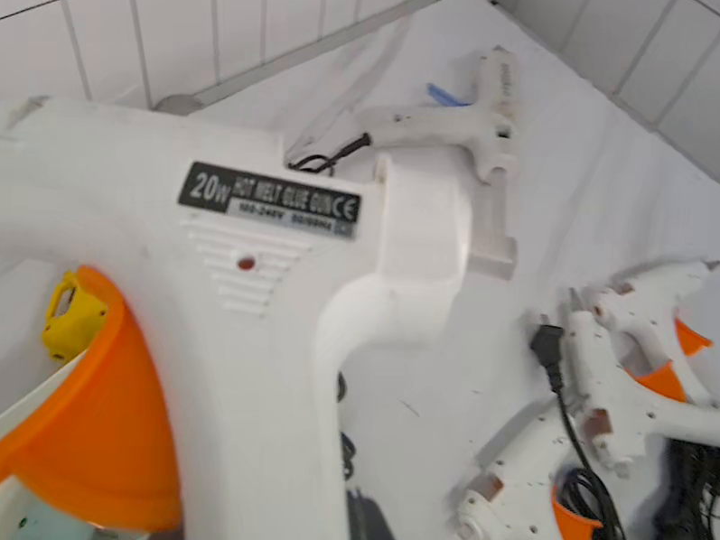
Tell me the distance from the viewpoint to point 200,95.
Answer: 0.574 meters
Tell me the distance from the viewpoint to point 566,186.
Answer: 0.594 meters
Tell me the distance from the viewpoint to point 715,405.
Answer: 0.495 meters
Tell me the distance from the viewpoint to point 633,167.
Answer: 0.623 meters
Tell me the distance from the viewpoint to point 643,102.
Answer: 0.686 meters
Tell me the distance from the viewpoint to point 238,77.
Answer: 0.590 meters
